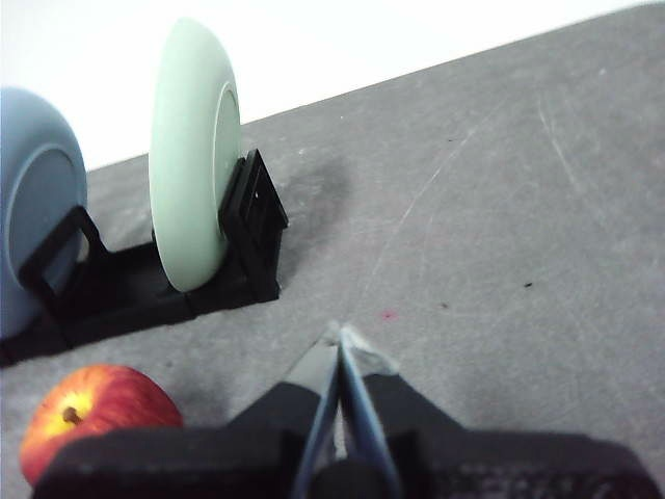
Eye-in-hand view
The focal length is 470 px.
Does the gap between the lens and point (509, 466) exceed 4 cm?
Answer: yes
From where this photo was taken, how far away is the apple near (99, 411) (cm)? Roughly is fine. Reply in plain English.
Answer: 22 cm from the camera.
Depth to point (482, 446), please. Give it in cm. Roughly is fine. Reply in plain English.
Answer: Depth: 6 cm.
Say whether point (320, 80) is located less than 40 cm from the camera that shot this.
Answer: no
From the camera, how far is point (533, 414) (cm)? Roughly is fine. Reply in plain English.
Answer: It's roughly 23 cm from the lens.
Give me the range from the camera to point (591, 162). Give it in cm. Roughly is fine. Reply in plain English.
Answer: Approximately 38 cm.
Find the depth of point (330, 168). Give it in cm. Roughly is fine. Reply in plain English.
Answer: Point (330, 168) sits about 53 cm away.
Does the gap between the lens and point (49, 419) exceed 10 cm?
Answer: yes
